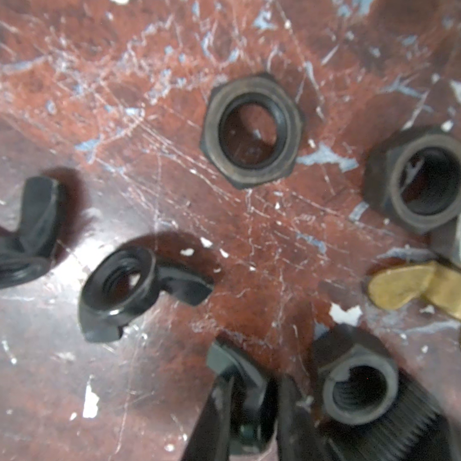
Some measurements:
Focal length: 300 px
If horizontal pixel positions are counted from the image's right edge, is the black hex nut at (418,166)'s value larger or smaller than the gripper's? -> smaller
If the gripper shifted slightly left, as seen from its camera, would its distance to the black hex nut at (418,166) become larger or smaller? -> larger
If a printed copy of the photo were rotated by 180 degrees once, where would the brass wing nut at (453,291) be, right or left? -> left
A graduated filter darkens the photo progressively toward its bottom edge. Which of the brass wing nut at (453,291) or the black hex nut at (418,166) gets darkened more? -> the brass wing nut
